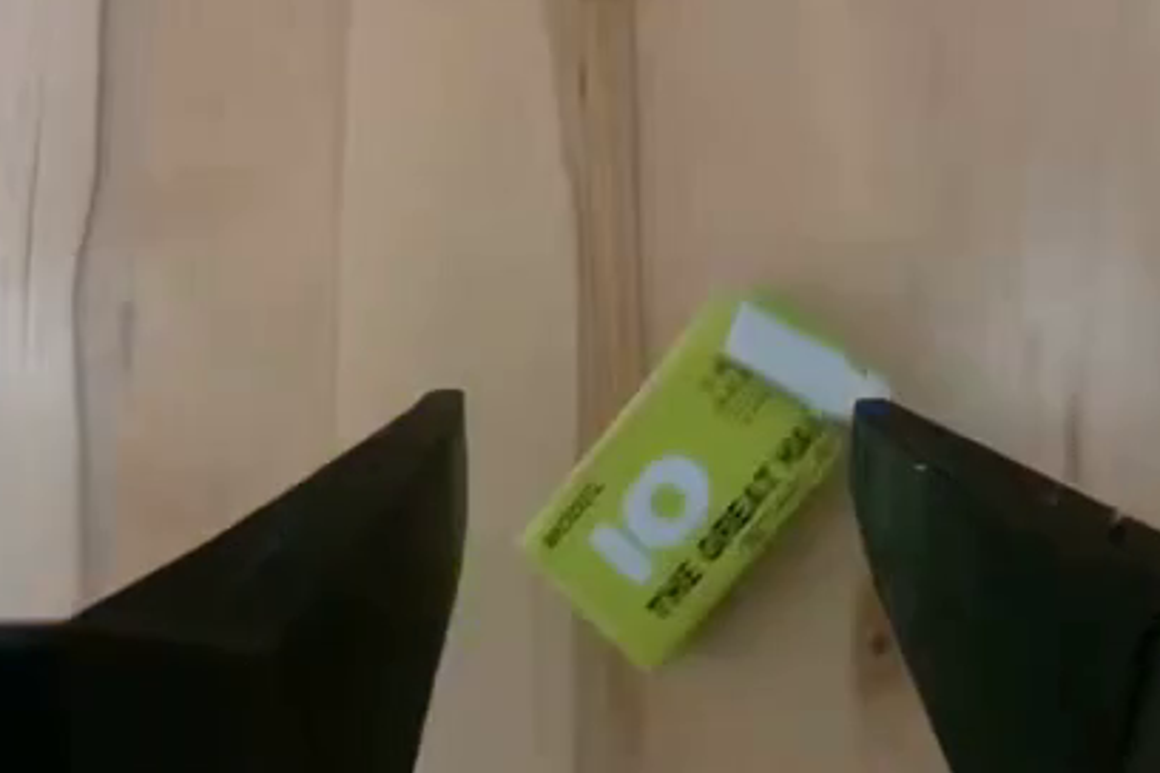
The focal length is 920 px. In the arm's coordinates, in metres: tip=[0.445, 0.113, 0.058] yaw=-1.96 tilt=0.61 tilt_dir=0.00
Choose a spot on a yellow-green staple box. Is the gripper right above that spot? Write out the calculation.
Yellow-green staple box: pixel (692, 484)
Where the gripper would land: (699, 444)
Offset right in the image ≈ -0.002 m
Offset up in the image ≈ -0.006 m
Image right, in the arm's axes = (cos(yaw), sin(yaw)) = (cos(-1.96), sin(-1.96)) = (-0.379, -0.925)
Image up, in the arm's axes = (-sin(yaw), cos(yaw)) = (0.925, -0.379)
Move = offset right × image right + offset up × image up = -0.002 × (-0.379, -0.925) + (-0.006) × (0.925, -0.379) = (-0.005, 0.004) m
New position = tip + move = (0.445, 0.113) + (-0.005, 0.004) = (0.440, 0.117) m
Length of the move = √((-0.005)² + 0.004²) = 0.006 m
Lined up (within 0.02 m)? 0.006 < 0.02, so yes
